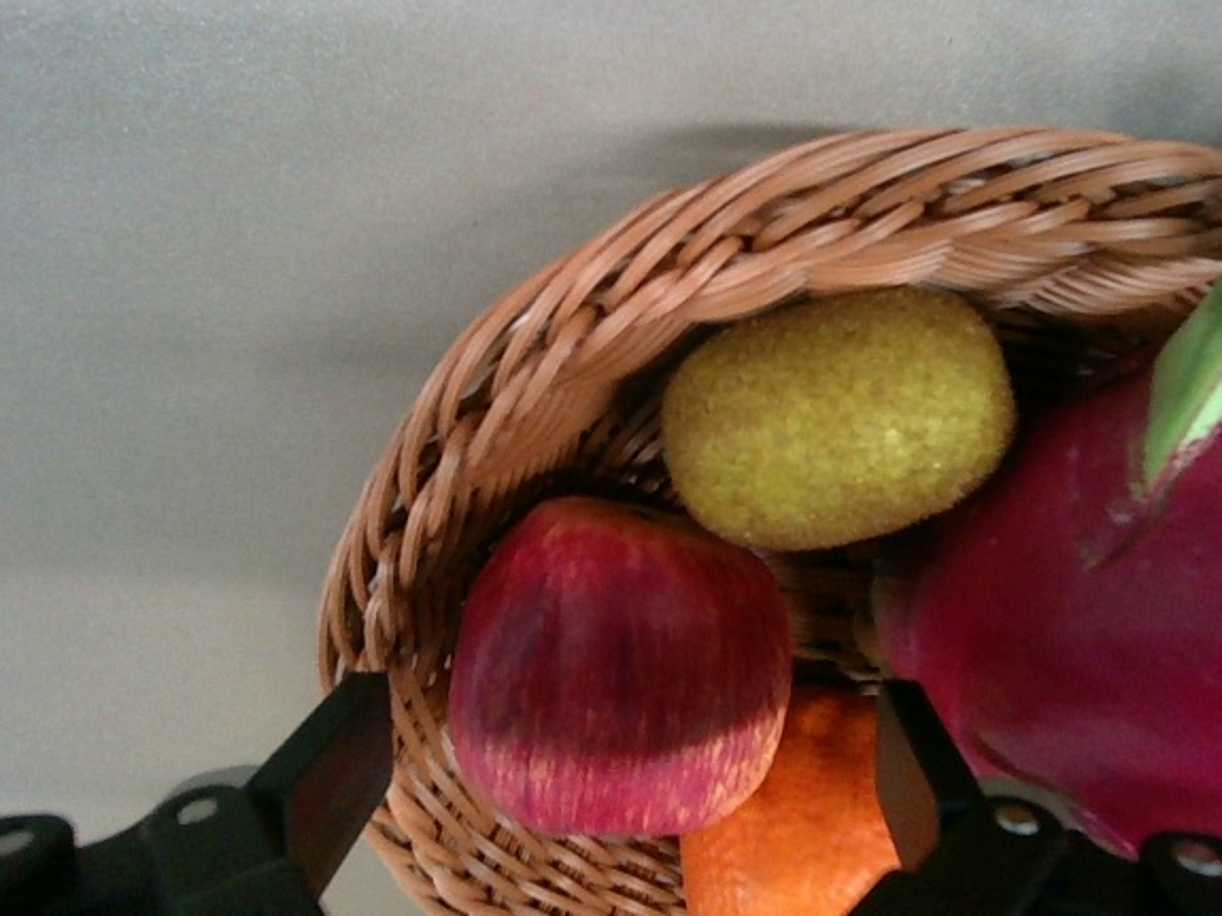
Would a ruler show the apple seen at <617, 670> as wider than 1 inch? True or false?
True
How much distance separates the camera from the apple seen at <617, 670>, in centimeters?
Approx. 14.9 centimeters
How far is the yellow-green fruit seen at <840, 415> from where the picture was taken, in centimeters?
Approx. 13.6 centimeters
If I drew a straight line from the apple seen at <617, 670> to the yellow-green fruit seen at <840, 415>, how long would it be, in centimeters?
Approx. 6.1 centimeters
